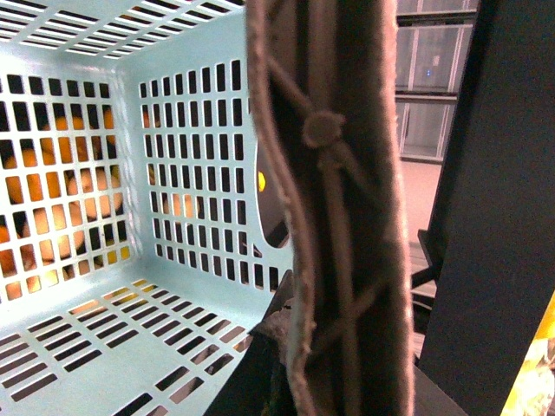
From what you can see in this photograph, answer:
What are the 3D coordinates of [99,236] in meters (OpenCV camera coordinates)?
(-0.156, 0.021, 0.303)

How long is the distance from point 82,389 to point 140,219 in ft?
0.548

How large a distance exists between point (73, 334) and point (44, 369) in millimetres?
36

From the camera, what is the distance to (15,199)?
0.268 metres

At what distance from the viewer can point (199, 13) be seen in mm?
227

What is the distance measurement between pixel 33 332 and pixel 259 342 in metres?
0.282

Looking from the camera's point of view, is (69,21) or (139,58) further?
(139,58)

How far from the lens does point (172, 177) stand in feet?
1.048

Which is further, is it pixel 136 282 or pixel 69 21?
pixel 136 282

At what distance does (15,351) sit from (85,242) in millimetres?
99

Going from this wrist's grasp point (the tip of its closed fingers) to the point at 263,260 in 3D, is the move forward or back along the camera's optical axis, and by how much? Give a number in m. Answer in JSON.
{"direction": "forward", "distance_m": 0.188}

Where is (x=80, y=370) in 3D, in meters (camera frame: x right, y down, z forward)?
(-0.137, 0.110, 0.239)

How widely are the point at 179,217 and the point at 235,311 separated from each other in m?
0.101

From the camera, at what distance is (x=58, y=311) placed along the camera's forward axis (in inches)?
11.65

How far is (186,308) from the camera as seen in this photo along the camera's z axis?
31.2 cm

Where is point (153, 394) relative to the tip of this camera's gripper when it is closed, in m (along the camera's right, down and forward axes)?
(-0.089, 0.097, 0.121)

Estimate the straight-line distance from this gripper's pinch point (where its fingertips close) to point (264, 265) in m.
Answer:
0.191

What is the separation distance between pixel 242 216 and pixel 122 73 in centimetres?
17.2

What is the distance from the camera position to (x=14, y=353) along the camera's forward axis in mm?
253

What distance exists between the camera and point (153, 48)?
11.11 inches

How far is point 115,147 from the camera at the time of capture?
0.324 meters

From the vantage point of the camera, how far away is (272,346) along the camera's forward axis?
0.249ft

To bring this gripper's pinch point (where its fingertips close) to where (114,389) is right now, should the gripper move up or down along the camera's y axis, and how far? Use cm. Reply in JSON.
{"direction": "down", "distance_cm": 9.5}

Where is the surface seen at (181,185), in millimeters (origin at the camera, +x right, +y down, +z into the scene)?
(-87, -24, 316)

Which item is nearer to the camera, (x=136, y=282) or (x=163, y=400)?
(x=163, y=400)
